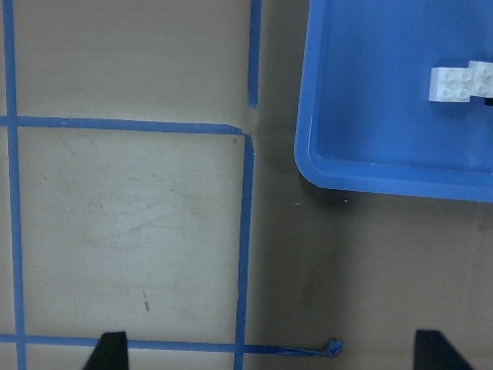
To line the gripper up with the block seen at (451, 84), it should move 7 inches to the right and 4 inches up.
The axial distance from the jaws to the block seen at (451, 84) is 12 inches.
